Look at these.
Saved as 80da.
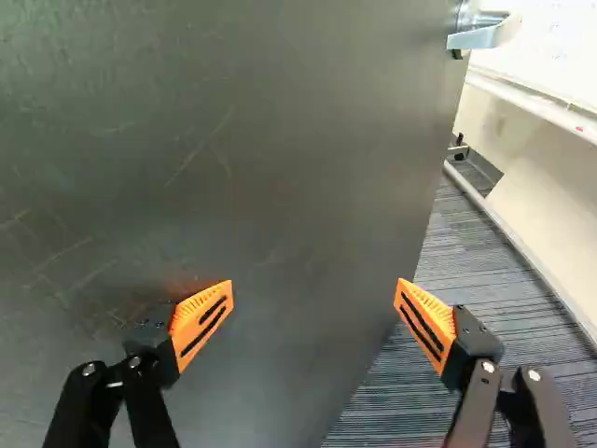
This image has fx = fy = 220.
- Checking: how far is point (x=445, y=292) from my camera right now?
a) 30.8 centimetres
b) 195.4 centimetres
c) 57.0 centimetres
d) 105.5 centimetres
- d
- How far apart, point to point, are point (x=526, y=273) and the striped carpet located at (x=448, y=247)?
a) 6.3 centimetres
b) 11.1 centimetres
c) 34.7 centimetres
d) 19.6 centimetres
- c
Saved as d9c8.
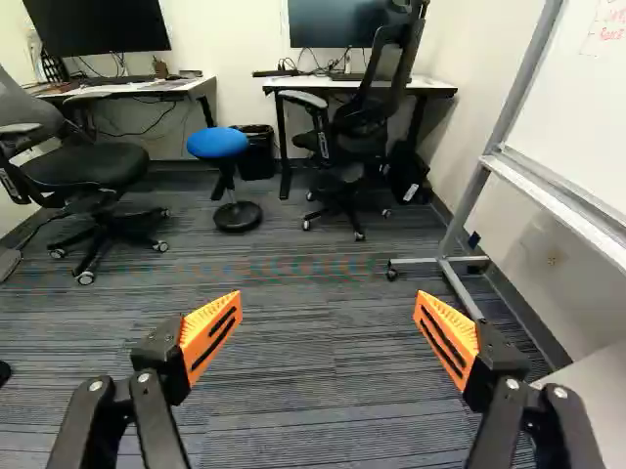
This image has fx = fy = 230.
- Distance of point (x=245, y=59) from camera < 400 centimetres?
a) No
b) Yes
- b
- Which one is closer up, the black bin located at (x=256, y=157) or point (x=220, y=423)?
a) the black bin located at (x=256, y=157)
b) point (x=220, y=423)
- b
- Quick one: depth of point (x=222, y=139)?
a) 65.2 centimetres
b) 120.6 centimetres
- b
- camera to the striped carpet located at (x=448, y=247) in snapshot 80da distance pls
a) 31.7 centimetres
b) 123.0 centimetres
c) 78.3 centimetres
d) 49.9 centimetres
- b
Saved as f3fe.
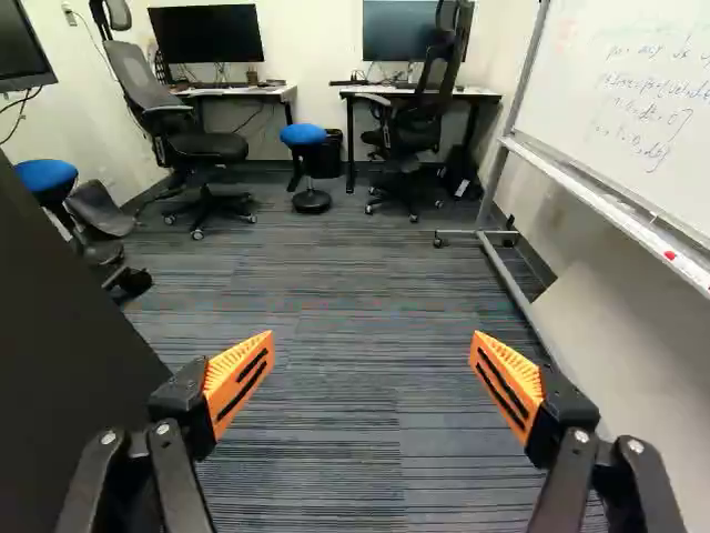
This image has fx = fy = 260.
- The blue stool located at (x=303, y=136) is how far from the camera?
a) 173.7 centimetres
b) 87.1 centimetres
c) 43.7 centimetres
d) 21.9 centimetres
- a
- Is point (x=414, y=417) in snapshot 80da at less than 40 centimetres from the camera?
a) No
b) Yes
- a
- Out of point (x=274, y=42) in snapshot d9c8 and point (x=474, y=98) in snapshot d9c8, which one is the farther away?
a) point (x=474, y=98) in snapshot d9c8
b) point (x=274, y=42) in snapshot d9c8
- b
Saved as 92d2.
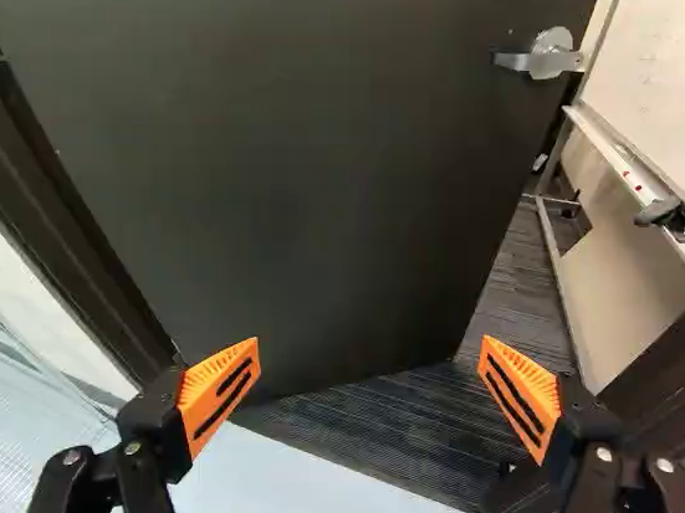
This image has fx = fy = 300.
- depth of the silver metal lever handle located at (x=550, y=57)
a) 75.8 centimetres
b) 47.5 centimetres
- b
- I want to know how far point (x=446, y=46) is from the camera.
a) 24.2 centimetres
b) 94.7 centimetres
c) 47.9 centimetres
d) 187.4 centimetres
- c
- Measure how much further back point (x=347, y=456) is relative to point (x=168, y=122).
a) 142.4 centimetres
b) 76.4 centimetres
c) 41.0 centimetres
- c
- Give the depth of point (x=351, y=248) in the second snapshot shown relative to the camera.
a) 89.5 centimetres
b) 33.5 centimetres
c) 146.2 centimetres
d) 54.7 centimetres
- c
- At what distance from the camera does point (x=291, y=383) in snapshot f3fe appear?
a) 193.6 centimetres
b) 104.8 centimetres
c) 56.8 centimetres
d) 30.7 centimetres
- b
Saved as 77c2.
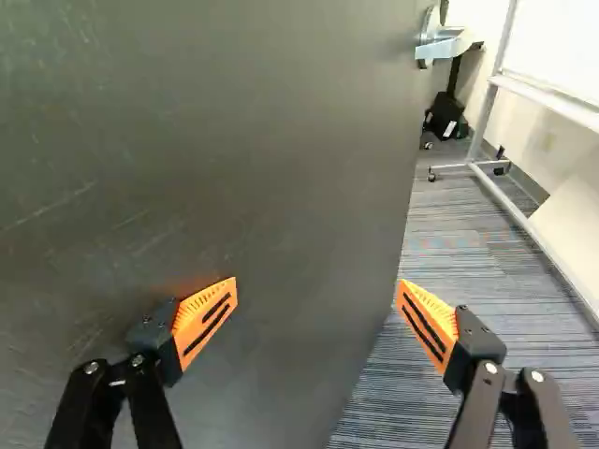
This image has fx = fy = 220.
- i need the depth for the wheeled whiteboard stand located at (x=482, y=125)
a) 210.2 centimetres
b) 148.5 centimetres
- b
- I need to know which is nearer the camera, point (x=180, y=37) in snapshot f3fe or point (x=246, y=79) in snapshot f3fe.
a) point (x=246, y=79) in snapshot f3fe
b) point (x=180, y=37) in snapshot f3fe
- b
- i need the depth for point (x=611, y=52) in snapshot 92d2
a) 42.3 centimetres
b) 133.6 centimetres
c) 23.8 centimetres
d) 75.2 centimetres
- b
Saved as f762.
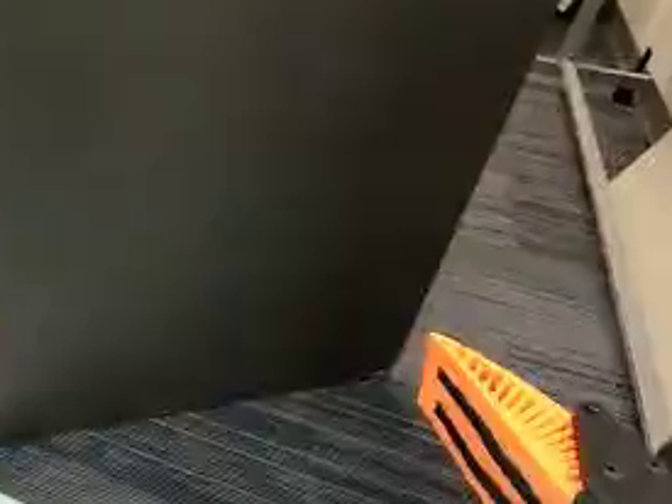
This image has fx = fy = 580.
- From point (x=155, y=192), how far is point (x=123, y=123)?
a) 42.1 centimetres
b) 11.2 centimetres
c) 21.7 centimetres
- b
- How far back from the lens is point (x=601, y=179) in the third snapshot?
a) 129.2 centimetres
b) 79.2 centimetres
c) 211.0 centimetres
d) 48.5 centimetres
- b
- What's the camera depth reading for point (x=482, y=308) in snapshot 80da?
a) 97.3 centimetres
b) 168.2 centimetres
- a
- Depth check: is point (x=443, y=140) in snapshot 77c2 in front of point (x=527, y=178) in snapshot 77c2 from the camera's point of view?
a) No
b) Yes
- a
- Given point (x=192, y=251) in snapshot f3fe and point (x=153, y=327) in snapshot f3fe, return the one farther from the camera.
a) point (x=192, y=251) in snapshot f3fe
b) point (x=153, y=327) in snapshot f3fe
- a
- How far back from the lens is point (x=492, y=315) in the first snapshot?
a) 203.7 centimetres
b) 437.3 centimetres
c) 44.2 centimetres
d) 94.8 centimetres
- d
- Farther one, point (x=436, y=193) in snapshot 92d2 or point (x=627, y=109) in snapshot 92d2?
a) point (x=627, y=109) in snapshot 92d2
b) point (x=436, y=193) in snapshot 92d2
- a
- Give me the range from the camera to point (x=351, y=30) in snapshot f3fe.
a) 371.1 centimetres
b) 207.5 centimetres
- b
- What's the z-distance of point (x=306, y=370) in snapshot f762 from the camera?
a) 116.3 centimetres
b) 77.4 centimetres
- a
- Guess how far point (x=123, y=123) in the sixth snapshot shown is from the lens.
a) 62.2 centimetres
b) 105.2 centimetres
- a
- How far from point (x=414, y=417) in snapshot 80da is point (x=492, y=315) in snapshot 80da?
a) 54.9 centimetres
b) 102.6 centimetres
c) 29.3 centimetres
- a
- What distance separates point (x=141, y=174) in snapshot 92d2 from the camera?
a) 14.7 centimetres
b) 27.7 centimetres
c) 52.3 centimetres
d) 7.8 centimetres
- c
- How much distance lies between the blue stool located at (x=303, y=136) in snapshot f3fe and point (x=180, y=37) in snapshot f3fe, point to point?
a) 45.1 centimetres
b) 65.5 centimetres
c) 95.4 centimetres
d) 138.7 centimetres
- d
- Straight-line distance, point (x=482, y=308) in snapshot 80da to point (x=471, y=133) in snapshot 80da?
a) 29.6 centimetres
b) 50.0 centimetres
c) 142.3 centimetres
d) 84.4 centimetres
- c
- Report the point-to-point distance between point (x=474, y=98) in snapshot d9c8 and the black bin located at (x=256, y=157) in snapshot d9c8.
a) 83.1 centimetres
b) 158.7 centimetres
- b
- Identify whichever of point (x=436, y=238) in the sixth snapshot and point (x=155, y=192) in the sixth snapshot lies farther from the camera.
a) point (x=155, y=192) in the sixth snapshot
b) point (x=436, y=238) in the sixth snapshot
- b
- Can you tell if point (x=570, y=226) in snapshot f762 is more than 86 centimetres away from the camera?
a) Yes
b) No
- a
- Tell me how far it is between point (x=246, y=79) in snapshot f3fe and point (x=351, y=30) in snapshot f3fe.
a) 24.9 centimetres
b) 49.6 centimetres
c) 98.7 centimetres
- c
